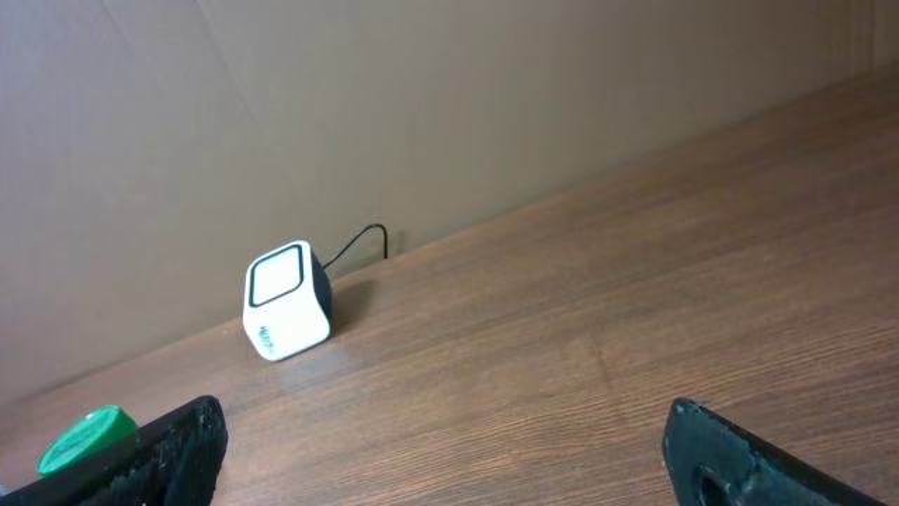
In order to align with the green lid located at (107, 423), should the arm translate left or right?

Pretty sure it's left.

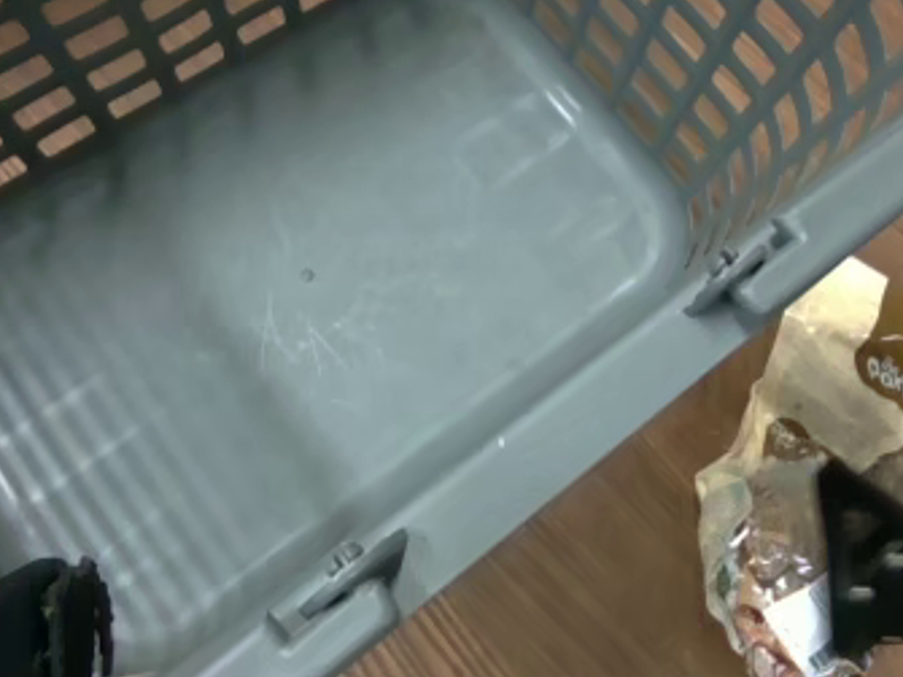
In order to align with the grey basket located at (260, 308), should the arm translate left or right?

Pretty sure it's left.

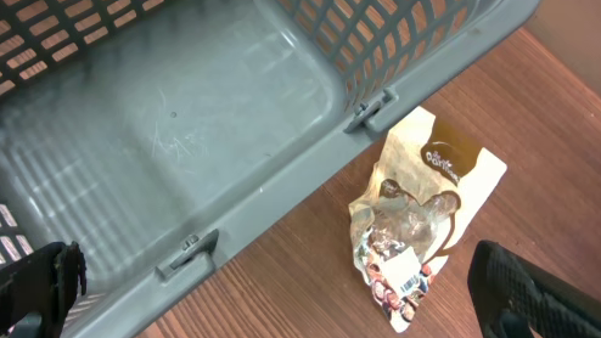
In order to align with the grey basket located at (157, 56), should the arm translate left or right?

Pretty sure it's left.

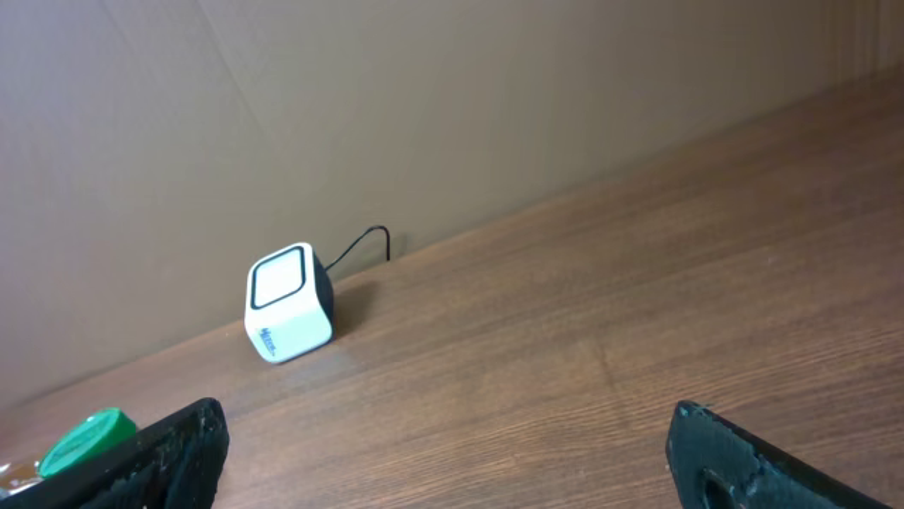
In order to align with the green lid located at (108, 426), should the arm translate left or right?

Pretty sure it's left.

